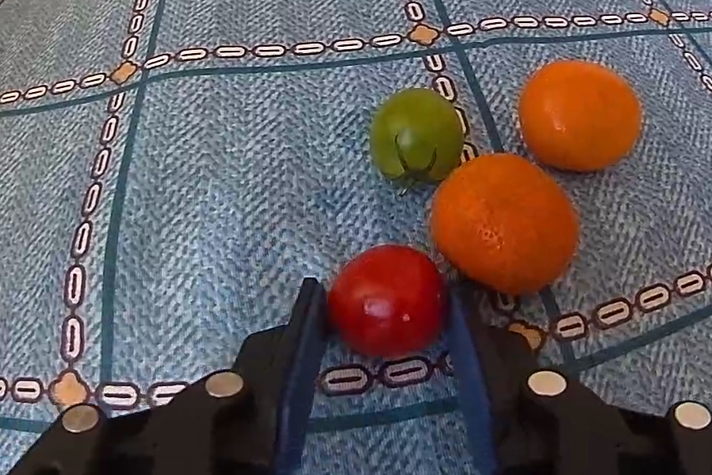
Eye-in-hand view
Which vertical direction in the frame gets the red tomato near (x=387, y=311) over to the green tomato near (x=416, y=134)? Up
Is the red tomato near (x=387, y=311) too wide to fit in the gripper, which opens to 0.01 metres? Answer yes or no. Yes
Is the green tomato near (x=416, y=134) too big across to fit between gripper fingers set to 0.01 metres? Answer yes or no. Yes
